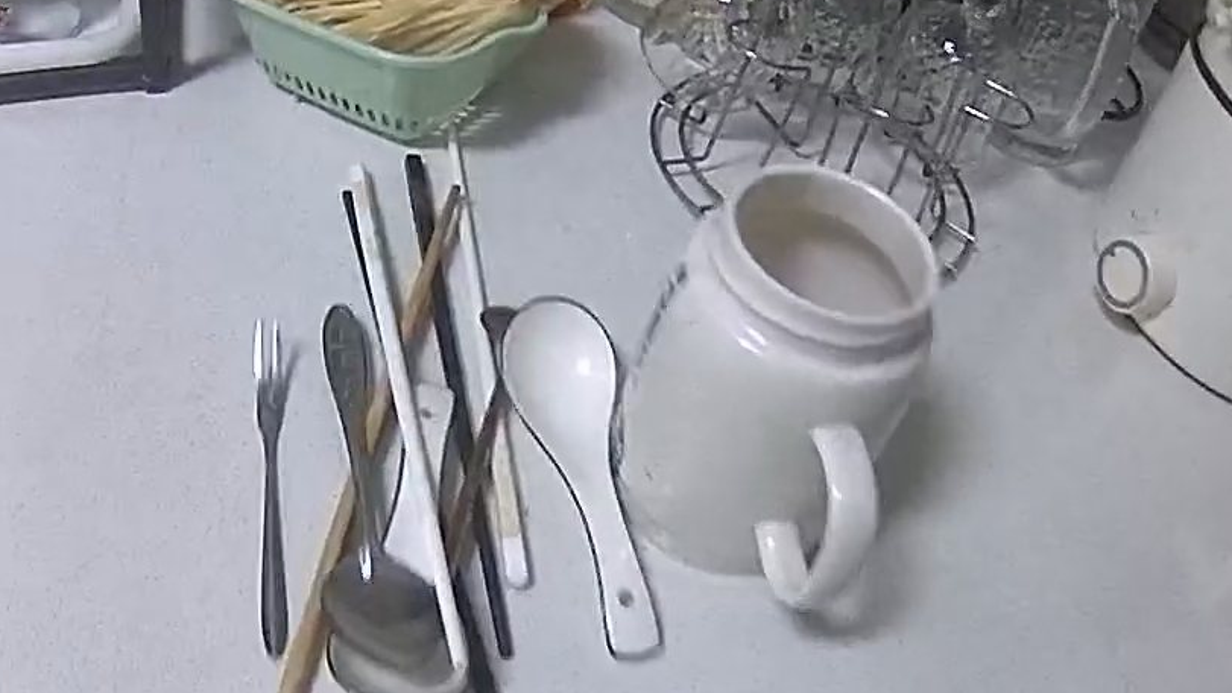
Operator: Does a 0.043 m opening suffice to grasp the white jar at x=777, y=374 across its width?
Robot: No.
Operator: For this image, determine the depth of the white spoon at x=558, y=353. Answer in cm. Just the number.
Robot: 42.3
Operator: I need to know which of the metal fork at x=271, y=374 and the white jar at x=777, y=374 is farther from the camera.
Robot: metal fork
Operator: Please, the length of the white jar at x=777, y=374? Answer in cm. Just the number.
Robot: 13.9
